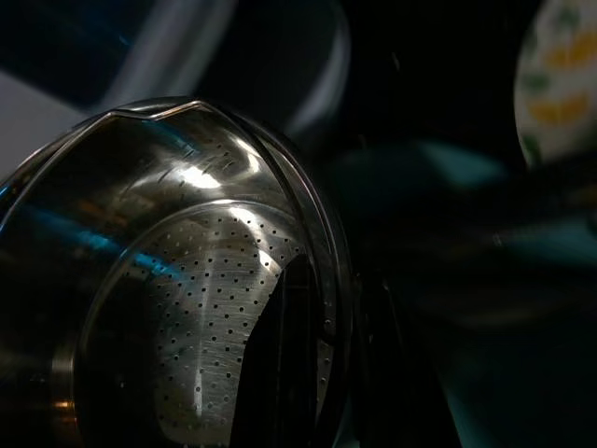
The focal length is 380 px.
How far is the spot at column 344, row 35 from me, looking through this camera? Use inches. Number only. 9.8
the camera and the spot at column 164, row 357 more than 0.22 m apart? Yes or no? No.
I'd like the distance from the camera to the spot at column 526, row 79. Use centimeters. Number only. 17.1
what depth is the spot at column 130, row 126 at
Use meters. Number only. 0.147
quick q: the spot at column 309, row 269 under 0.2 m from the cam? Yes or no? Yes.
